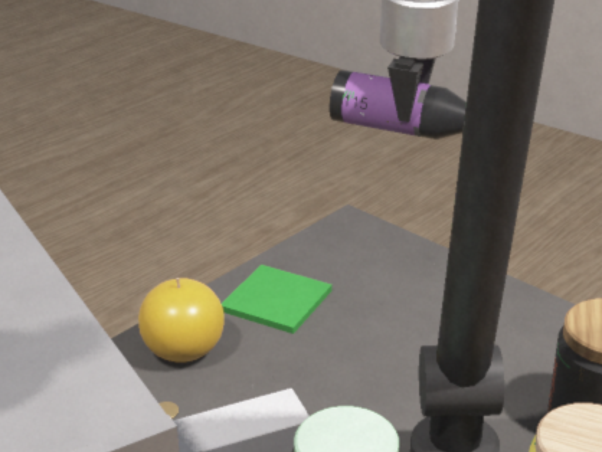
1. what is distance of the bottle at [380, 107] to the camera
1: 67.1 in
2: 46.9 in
2
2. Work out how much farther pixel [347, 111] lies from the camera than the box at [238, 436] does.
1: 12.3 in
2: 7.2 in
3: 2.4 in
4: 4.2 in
1
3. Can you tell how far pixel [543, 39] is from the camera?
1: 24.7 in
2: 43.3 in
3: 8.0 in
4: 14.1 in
1
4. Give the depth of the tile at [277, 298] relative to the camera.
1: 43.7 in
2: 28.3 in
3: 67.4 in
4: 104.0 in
1
